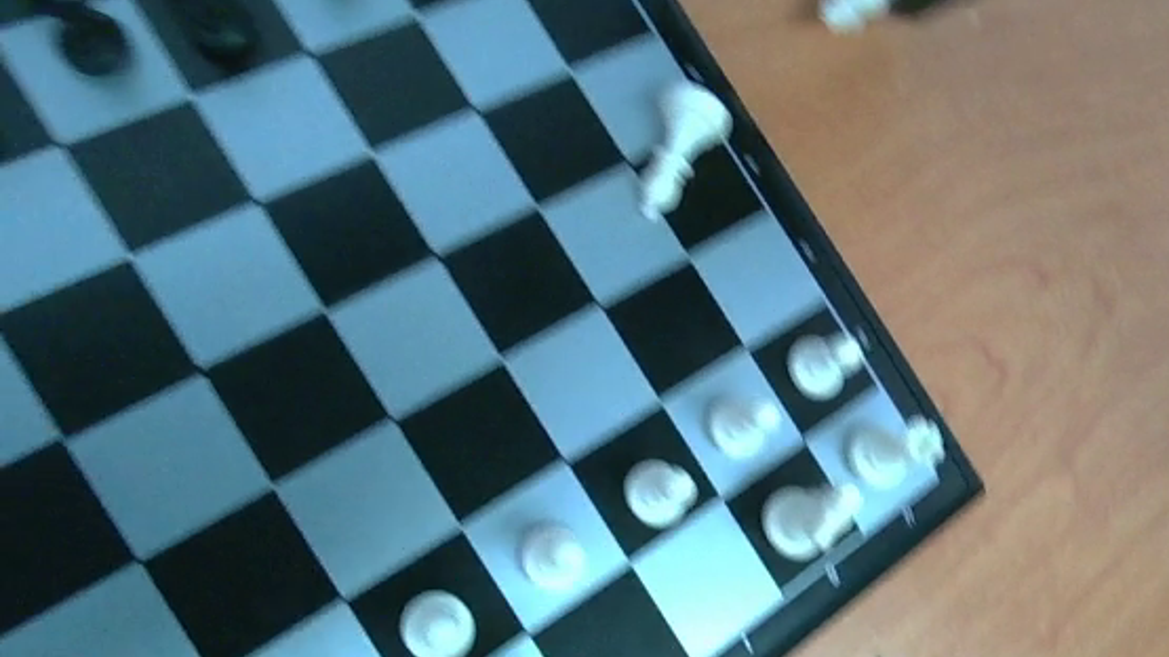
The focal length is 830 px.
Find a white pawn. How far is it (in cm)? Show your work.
Location: (696, 118)
Opposite edges: (641, 189), (711, 92)
Apparent size = sqrt((711 - 641)^2 + (189 - 92)^2) = 120 px
Real size: about 3.3 cm
Depth = focal length * real size / apparent size = 830 * 3.3 / 120 = 22.8 cm
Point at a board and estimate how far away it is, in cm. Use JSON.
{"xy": [348, 316], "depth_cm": 20.6}
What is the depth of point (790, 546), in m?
0.225
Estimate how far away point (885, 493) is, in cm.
24.4
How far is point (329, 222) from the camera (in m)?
0.210
